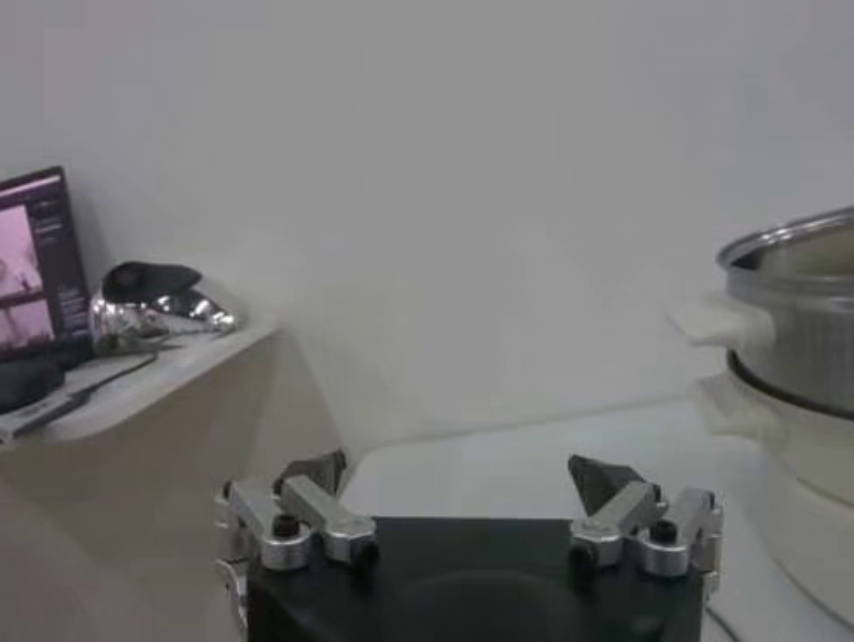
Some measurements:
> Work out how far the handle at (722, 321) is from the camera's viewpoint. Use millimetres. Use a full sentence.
From where the picture was taken, the handle at (722, 321) is about 330 mm away.
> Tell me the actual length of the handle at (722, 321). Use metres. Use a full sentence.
The estimate for the length of the handle at (722, 321) is 0.06 m.
